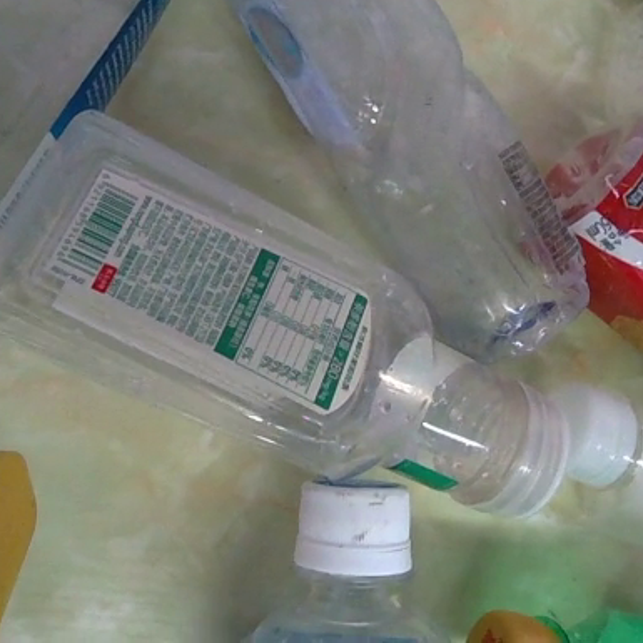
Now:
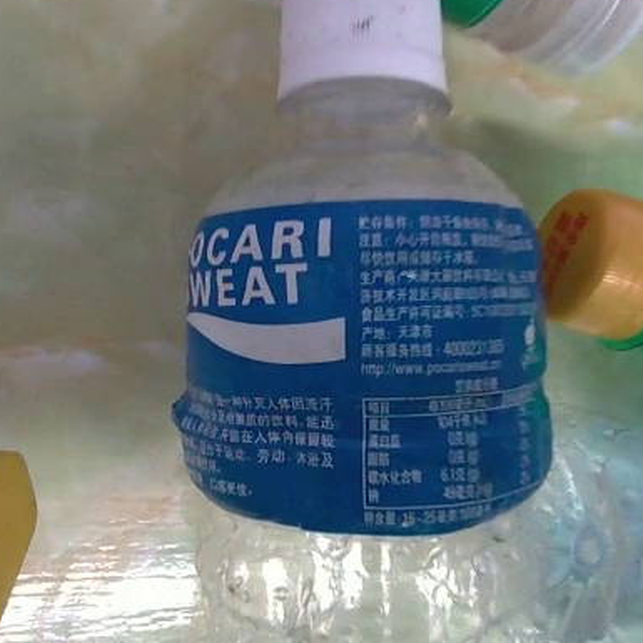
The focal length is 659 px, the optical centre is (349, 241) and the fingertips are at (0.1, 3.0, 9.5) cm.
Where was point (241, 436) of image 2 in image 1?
out of view
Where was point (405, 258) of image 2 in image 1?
out of view
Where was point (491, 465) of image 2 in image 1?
out of view
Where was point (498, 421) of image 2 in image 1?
out of view
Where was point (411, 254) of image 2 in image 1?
out of view
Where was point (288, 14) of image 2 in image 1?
[306, 511]
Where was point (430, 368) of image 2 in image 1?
out of view
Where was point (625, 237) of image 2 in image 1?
out of view
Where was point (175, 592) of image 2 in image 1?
out of view
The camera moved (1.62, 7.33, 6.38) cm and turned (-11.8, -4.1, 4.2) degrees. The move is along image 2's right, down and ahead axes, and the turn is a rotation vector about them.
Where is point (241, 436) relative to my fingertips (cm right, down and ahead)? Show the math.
Same point in image 1: out of view, so can't triangulate
Depth: about 9.5 cm
Right of the camera = (x - centre x) * depth / focal length = (241 - 349) * 9.5 / 659 = -1.6 cm
Down from the camera = (y - centre y) * depth / focal length = (436 - 241) * 9.5 / 659 = 2.8 cm
From the fingertips = (right, down, depth) - fingertips = (-1.6, 2.8, 9.5) - (0.1, 3.0, 9.5) = (-1.7, -0.2, 0.0) cm
Between the fingers? yes
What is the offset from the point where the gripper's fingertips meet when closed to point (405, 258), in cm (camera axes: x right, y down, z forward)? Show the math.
Same point in image 1: out of view, so can't triangulate
Depth: about 9.0 cm
Right of the camera = (x - centre x) * depth / focal length = (405 - 349) * 9.0 / 659 = 0.8 cm
Down from the camera = (y - centre y) * depth / focal length = (258 - 241) * 9.0 / 659 = 0.2 cm
From the fingertips = (right, down, depth) - fingertips = (0.8, 0.2, 9.0) - (0.1, 3.0, 9.5) = (0.7, -2.8, -0.5) cm
Between the fingers? no
